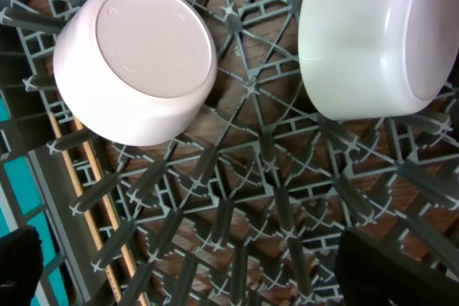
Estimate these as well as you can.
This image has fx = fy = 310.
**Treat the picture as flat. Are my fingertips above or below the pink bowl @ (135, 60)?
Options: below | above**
below

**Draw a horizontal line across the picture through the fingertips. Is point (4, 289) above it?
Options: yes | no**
no

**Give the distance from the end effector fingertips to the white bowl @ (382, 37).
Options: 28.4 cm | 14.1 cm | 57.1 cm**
14.1 cm

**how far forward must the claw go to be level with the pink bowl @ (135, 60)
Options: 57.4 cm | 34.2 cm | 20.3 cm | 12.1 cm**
12.1 cm

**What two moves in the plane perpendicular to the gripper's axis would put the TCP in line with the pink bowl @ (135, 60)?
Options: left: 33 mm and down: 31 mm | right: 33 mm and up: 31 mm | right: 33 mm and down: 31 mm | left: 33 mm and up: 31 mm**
left: 33 mm and up: 31 mm

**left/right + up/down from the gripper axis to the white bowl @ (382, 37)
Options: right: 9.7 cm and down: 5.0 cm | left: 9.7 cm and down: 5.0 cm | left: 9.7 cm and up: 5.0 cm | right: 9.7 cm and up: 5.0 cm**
right: 9.7 cm and up: 5.0 cm

